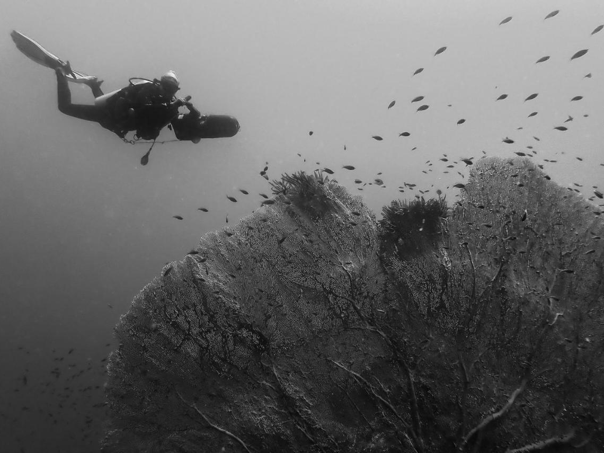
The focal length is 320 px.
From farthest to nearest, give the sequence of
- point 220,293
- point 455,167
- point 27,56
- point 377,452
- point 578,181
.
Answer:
point 455,167 → point 578,181 → point 27,56 → point 220,293 → point 377,452

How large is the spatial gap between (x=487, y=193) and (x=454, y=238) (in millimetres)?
696

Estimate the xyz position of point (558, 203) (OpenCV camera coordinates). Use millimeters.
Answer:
(2733, -242, 3414)

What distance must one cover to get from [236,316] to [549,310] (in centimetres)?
305

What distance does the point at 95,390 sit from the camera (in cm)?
2705

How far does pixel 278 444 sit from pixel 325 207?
2.43 metres

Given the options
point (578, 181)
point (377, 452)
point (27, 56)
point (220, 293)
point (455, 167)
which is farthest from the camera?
point (455, 167)

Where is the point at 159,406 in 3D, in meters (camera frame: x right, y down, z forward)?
(-1.52, 1.92, 3.33)

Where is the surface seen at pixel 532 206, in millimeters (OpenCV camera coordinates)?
(2485, -215, 3442)

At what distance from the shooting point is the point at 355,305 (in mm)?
3237

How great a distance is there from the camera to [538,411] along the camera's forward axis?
8.92 ft

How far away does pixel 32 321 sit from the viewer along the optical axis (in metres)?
33.5

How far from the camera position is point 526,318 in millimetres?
2986

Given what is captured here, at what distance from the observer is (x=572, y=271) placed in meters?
3.08

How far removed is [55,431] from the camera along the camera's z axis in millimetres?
23487

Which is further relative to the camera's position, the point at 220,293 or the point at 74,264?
the point at 74,264

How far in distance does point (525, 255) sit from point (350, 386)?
2.18m

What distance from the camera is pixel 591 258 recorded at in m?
3.14

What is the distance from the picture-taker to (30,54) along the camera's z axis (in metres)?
6.11

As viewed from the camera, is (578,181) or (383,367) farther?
(578,181)

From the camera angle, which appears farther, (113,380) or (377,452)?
(113,380)

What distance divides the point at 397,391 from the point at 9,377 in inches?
1645

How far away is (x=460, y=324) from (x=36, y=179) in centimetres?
5914
